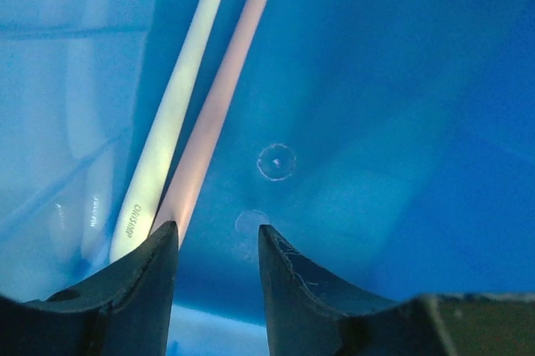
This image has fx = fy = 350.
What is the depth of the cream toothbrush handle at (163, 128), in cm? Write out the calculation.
Physical size ≈ 1.1 cm
Opposite edges: (152, 125), (178, 133)
Apparent size = √((178 − 152)² + (133 − 125)²) = 27 px
Depth = focal length × physical size / apparent size = 350 × 1.1 / 27 = 14.3 cm
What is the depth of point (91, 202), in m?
0.16
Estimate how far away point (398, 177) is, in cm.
15.8
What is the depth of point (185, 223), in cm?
16.0
